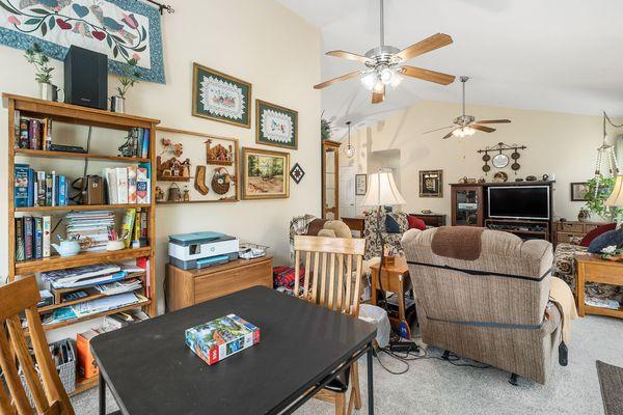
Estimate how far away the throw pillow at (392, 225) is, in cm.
468.0
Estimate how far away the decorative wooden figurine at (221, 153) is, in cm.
290.6
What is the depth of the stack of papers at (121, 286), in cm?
204.3
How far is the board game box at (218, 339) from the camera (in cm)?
106.1
